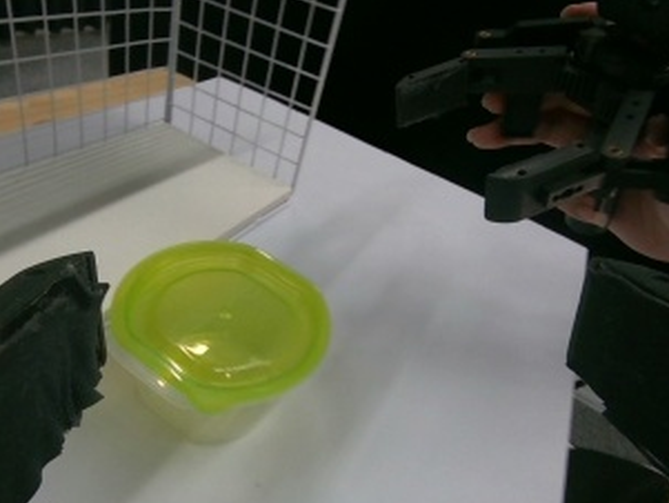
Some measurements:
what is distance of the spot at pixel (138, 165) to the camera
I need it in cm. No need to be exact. Approximately 39 cm.
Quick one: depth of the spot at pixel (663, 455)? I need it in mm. Approximately 75 mm.
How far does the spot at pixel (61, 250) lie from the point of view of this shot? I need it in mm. Approximately 294 mm.
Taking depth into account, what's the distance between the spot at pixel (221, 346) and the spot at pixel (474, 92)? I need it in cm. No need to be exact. Approximately 18 cm.
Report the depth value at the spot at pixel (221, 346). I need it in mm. Approximately 221 mm.
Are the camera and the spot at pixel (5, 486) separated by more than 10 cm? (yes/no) No.
